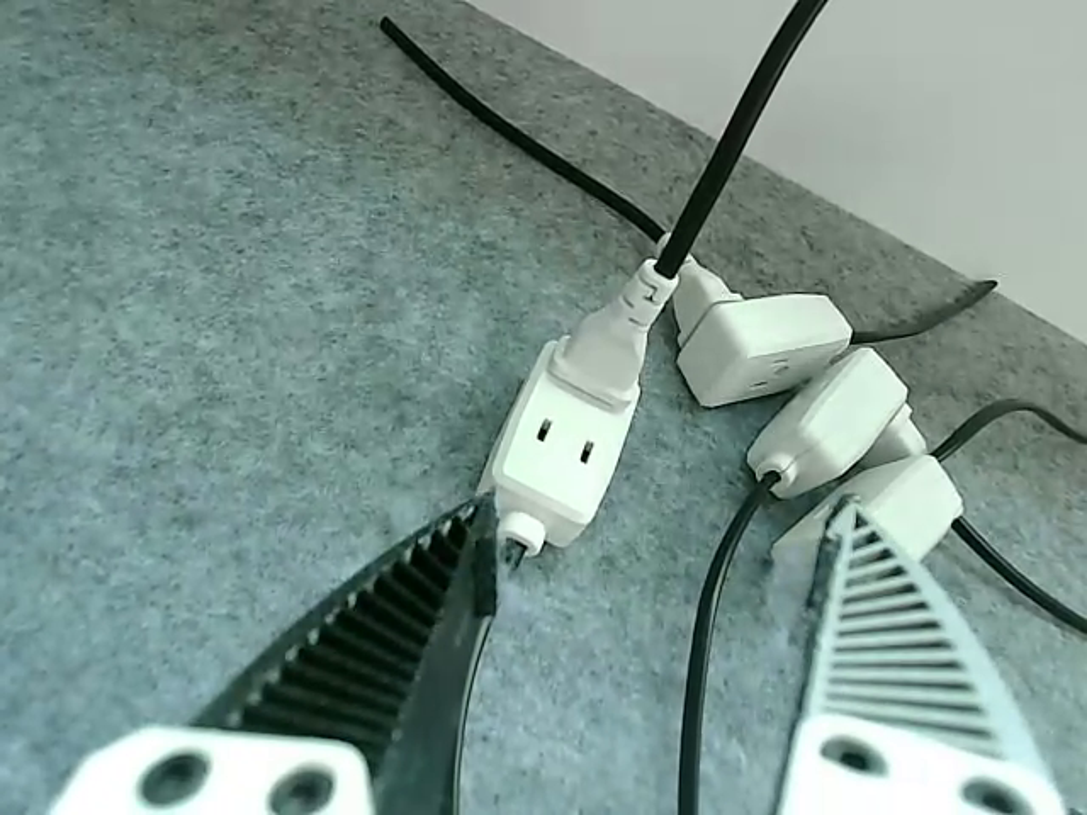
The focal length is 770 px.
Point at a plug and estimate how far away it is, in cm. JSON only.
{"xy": [833, 423], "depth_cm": 21.3}
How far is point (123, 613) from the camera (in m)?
0.155
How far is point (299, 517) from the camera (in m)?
0.178
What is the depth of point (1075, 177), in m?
0.294
